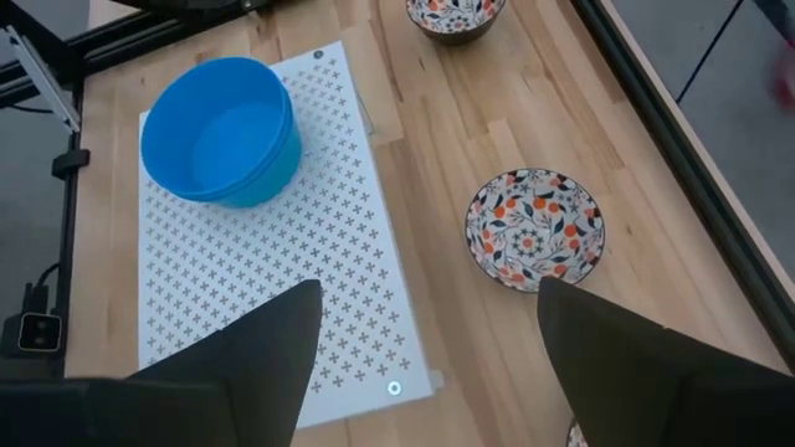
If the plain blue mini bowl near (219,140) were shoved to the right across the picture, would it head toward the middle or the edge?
The middle
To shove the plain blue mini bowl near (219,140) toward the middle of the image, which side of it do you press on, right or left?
Left
